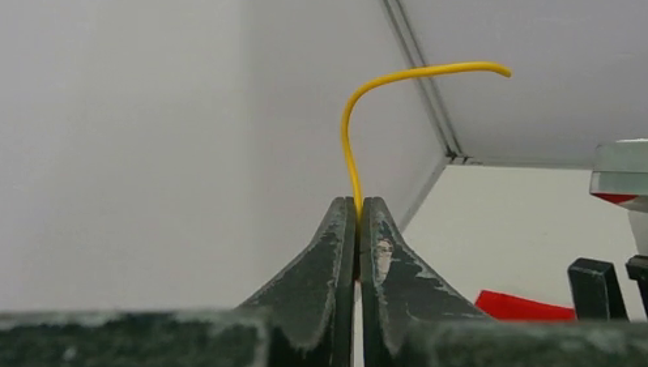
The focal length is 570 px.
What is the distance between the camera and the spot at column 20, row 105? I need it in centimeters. 58.5 centimetres
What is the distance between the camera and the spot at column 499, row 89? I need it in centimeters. 99.3 centimetres
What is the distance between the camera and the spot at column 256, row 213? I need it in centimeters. 81.3 centimetres
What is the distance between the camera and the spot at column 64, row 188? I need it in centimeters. 62.5 centimetres
